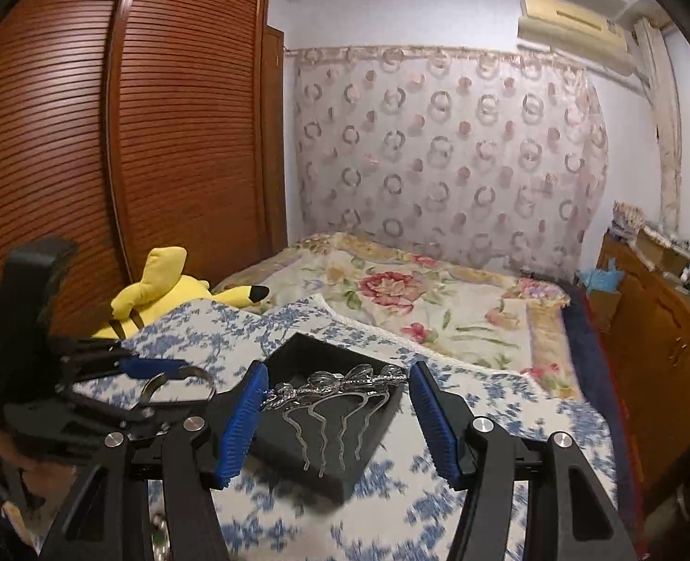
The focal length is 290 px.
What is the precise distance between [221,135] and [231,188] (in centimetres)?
23.5

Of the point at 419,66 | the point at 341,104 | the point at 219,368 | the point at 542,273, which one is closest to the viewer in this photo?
the point at 219,368

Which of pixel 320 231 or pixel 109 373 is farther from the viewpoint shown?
pixel 320 231

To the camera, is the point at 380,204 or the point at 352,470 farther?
the point at 380,204

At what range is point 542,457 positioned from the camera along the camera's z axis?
0.06m

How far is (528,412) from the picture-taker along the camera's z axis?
257mm

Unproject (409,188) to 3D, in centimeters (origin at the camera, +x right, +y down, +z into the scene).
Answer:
(45.5, -64.9, 193.8)

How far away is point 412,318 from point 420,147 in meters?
1.37

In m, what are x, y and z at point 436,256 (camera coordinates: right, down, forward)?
(0.670, -0.178, 2.053)

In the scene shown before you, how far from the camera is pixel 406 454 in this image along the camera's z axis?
0.756 feet

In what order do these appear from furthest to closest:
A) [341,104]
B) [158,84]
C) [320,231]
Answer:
[320,231], [341,104], [158,84]

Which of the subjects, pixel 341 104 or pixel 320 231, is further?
pixel 320 231

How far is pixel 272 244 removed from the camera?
1.46m

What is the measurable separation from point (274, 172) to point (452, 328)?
1.13m

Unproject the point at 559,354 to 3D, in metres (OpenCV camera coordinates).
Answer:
(0.693, 0.226, 0.719)

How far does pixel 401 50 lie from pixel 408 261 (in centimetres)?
153.2

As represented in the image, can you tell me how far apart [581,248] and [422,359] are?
1695mm

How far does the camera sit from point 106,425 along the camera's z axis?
9.6 centimetres

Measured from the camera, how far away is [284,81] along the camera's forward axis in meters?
1.91

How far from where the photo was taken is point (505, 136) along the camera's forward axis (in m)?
1.51

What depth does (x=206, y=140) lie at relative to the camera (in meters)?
0.92

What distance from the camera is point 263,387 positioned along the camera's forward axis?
0.10 meters

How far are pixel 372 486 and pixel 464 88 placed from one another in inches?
82.18
